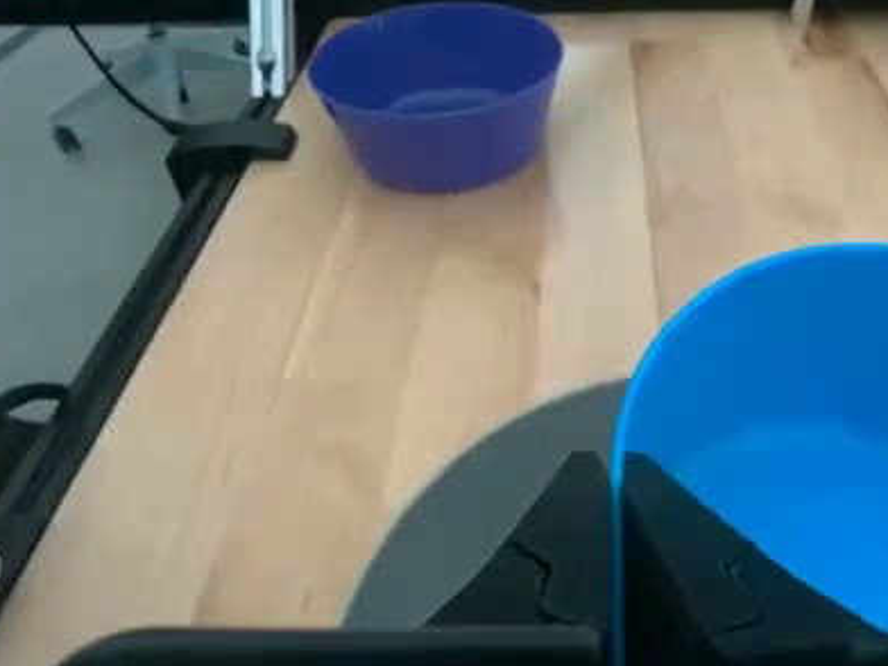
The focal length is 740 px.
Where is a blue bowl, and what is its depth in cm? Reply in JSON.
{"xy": [433, 75], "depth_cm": 39.8}
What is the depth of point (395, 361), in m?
0.27
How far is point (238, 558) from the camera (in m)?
0.22
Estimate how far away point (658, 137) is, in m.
0.38
